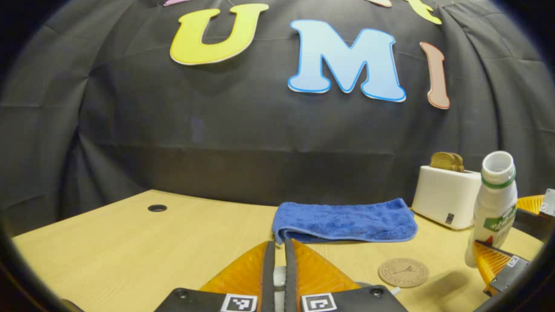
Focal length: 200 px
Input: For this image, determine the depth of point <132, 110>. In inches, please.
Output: 23.4 inches
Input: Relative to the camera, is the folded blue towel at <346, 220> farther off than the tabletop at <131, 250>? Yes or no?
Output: yes
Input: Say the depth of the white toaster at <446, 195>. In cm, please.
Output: 38.4 centimeters
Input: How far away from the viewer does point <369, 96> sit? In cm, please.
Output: 57.4 centimeters
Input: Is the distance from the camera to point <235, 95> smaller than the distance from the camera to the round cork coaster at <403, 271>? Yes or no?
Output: no
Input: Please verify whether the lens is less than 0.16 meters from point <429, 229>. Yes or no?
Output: no
